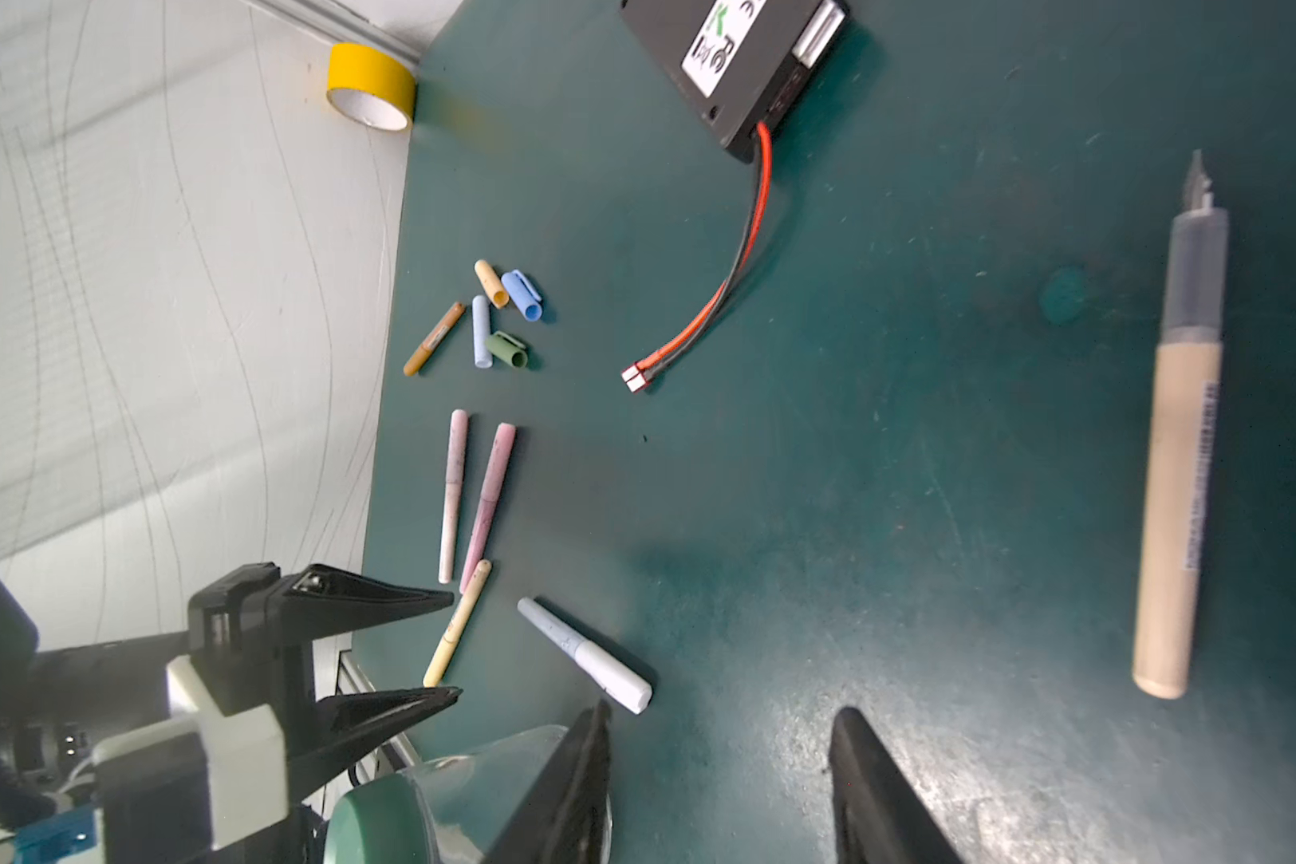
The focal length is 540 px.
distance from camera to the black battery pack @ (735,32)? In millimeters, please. 232 millimeters.
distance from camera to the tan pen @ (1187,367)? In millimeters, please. 129 millimeters.
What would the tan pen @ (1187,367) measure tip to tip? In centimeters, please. 12.1 centimeters end to end.
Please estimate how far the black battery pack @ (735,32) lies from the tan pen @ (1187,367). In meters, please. My estimate is 0.208 meters.
